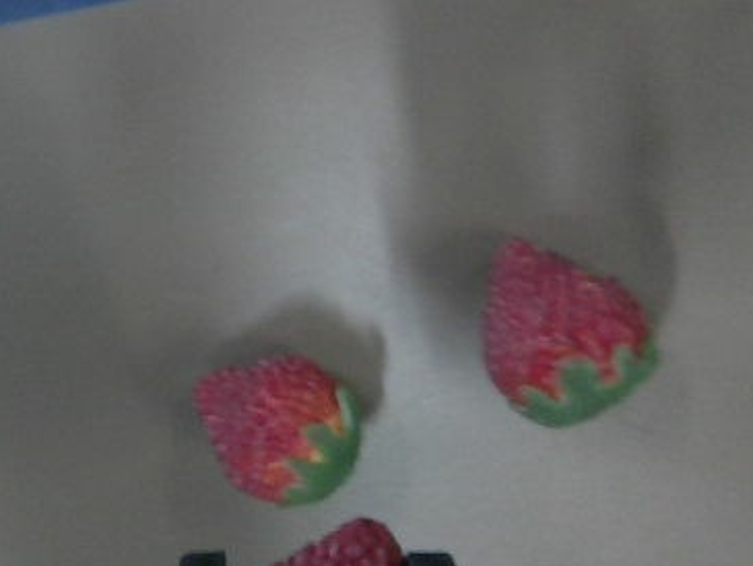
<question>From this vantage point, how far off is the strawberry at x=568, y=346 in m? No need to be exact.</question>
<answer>Depth: 0.17 m.</answer>
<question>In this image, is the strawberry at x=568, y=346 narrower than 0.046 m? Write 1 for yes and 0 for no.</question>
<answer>1</answer>
